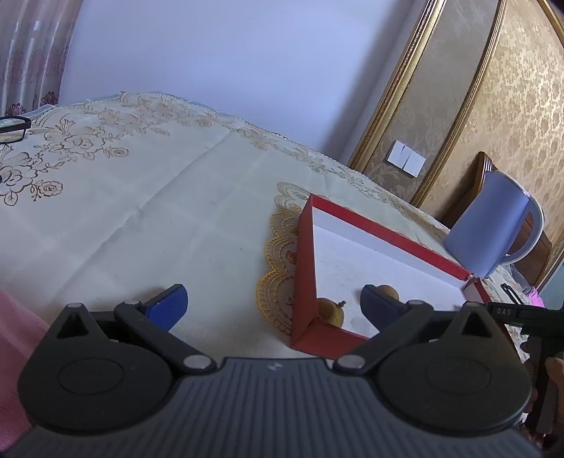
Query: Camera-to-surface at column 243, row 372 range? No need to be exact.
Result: about 6 cm
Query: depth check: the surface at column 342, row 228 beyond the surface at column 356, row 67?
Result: no
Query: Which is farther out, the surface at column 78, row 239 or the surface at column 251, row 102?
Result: the surface at column 251, row 102
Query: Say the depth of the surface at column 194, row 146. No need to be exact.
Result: about 37 cm
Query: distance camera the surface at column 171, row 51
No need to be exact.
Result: about 73 cm
